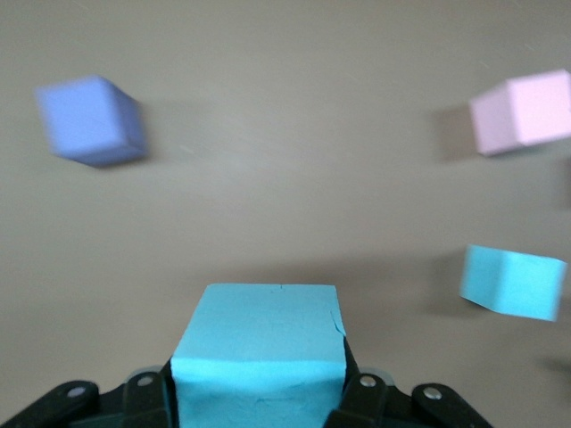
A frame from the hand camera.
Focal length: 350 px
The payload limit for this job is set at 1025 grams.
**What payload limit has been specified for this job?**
The specified payload limit is 1025 grams.

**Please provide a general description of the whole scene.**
A black gripper at the bottom of the photograph holds a light blue cube between its fingers. Beyond it, a darker blue cube is on the left, while a pink cube and another light blue cube are on the right. The background is a plain greyish surface with soft shadows, and the more distant cubes appear somewhat blurred.

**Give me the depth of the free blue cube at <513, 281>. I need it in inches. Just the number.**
13.0

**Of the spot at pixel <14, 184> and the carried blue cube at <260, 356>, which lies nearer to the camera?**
carried blue cube at <260, 356>

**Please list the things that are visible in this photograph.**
The photograph shows two light blue cubes, a darker blue cube, a pink cube and a black gripper above a plain greyish surface.

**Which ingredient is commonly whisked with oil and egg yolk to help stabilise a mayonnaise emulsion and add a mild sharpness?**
Mustard.

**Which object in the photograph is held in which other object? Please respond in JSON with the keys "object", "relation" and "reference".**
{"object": "light blue cube", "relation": "in", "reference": "black gripper"}

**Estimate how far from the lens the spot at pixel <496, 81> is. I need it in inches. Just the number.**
15.0

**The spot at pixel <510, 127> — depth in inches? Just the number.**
13.1

